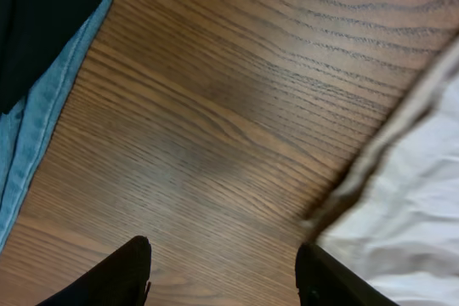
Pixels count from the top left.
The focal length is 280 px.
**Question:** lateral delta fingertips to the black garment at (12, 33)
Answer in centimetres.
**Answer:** left 13.0

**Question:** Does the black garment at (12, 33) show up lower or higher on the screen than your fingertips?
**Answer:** higher

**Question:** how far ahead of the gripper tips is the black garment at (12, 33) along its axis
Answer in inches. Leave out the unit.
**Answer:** 4.4

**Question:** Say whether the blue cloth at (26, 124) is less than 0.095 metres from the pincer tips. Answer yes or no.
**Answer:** no

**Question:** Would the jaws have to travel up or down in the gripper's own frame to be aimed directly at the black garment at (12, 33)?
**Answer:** up

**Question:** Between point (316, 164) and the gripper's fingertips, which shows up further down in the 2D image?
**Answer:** the gripper's fingertips

